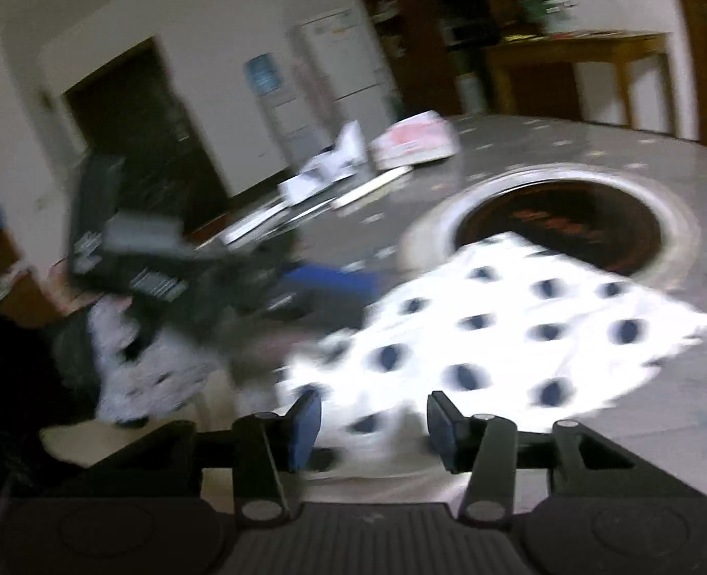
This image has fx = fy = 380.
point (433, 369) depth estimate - 226 mm.
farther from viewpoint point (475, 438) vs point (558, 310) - Point (558, 310).
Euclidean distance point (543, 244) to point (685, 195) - 208 mm.
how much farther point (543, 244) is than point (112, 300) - 137 mm.
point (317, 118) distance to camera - 3666 mm.
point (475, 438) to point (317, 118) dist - 4016 mm.
